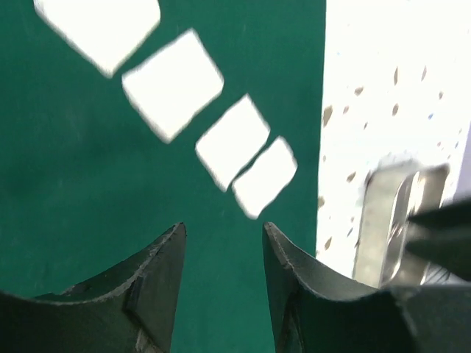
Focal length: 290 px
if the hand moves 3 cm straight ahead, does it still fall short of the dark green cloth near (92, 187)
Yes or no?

yes

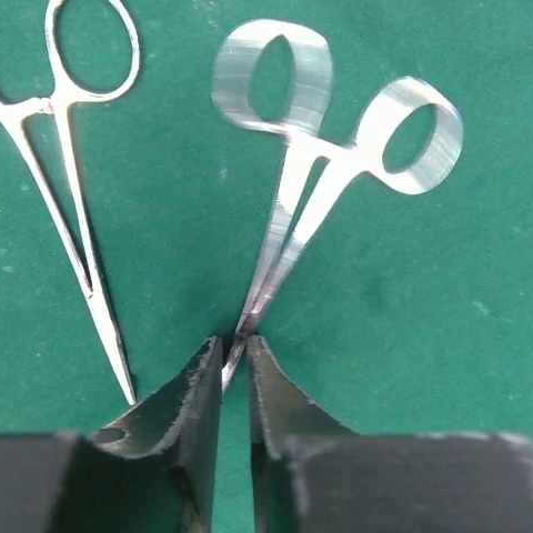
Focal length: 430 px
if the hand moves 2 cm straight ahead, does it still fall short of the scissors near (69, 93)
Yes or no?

yes

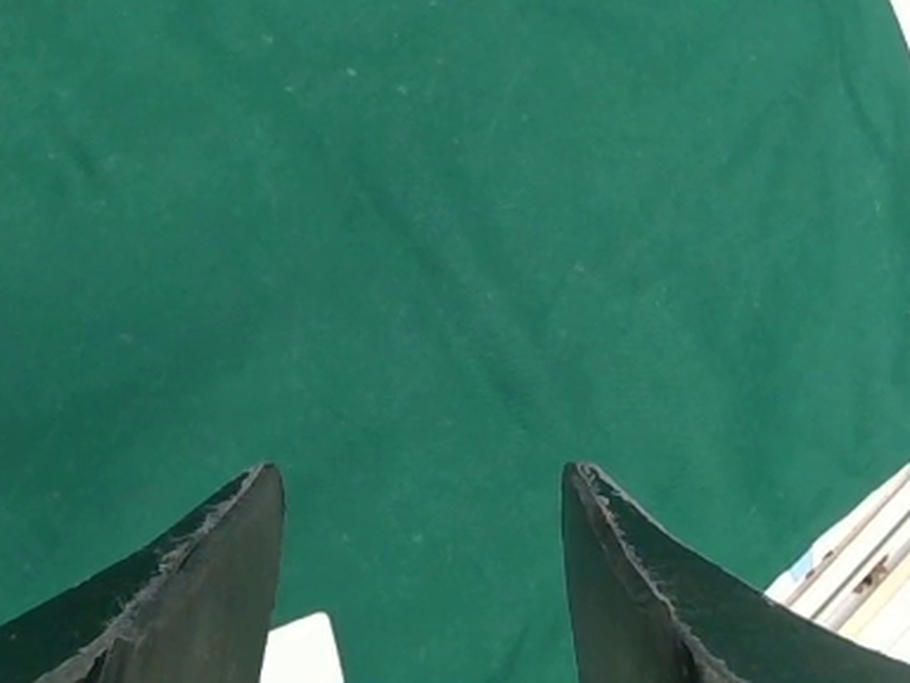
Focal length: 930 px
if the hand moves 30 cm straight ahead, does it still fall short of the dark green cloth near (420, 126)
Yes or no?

no

